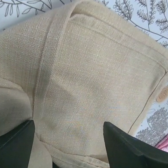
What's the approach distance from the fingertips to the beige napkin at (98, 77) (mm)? 49 mm
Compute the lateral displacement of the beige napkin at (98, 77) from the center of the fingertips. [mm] 31 mm to the right
